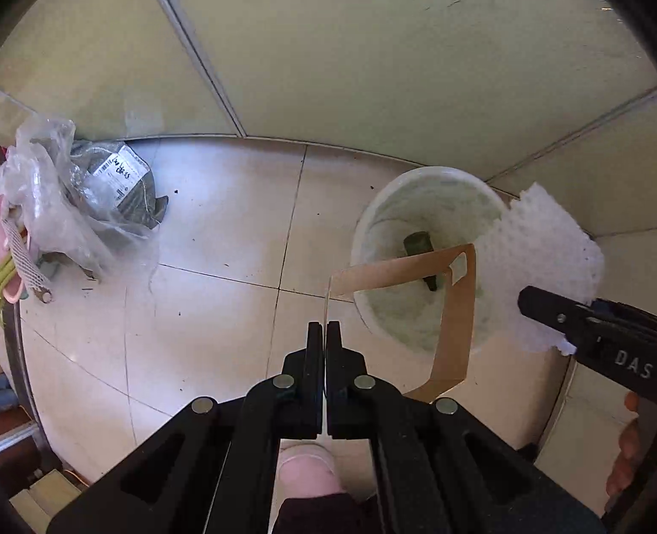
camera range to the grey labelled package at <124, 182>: 27 centimeters.
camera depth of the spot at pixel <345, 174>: 35 centimeters.
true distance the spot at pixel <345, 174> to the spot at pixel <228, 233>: 18 centimeters.
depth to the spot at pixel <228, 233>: 35 centimeters.
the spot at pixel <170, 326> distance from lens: 34 centimeters.
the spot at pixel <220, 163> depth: 34 centimeters.
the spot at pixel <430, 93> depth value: 18 centimeters.
